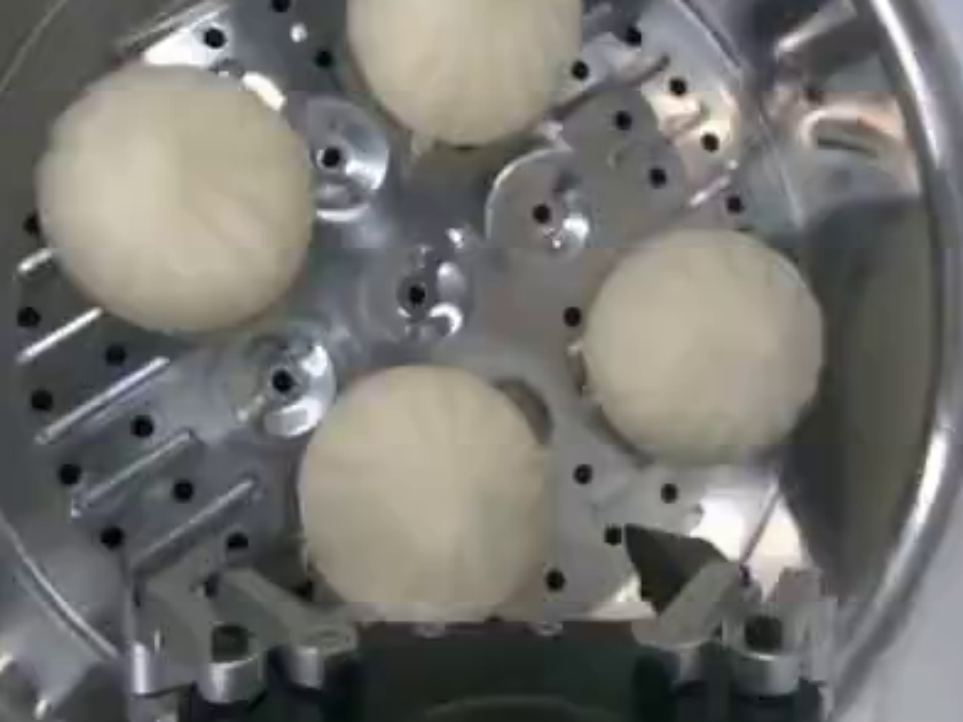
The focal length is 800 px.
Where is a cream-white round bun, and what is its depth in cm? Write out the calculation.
Location: (175, 200)
Edge pixels: (79, 101), (277, 299)
Size in pixels = √((277 - 79)² + (299 - 101)²) = 280 px
True size ≈ 7.2 cm
Depth = focal length × true size / size in pixels = 800 × 7.2 / 280 = 20.6 cm
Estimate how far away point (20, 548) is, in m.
0.23
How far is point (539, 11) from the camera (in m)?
0.23
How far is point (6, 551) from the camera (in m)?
0.23
